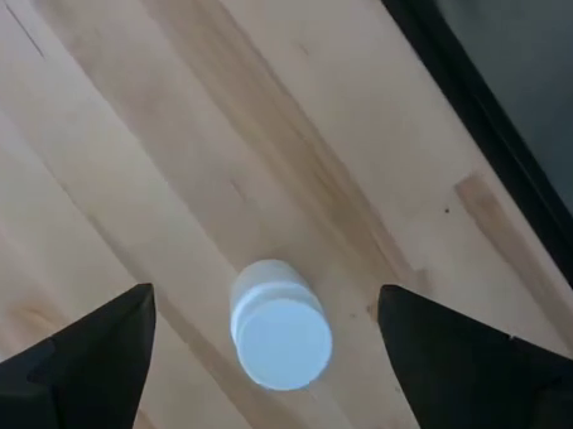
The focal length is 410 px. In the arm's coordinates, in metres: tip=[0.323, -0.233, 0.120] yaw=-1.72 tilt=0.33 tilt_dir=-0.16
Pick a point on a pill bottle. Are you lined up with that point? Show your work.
Pill bottle: at (280, 324)
Where the gripper would land: (248, 258)
Offset right in the picture ≈ 0.009 m
Offset up in the picture ≈ -0.017 m
Picture right, in the arm's axes = (cos(yaw), sin(yaw)) = (cos(-1.72), sin(-1.72)) = (-0.149, -0.989)
Picture up, in the arm's axes = (-sin(yaw), cos(yaw)) = (0.989, -0.149)
Move = offset right × picture right + offset up × picture up = 0.009 × (-0.149, -0.989) + (-0.017) × (0.989, -0.149) = (-0.018, -0.006) m
Goal = tip + move = (0.323, -0.233) + (-0.018, -0.006) = (0.305, -0.239) m
Length of the move = √((-0.018)² + (-0.006)²) = 0.019 m
Lined up (within 0.02 m)? 0.019 < 0.02, so yes
